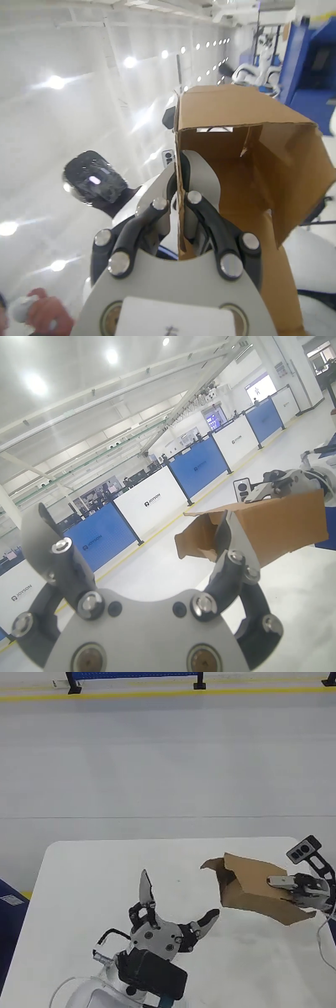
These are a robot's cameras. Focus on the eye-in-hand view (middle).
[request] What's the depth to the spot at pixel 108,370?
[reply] 3.48 m or so.
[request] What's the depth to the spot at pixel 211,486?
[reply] 3.87 m or so.
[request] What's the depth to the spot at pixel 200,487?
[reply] 3.72 m or so.
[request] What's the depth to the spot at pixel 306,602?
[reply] 0.41 m or so.
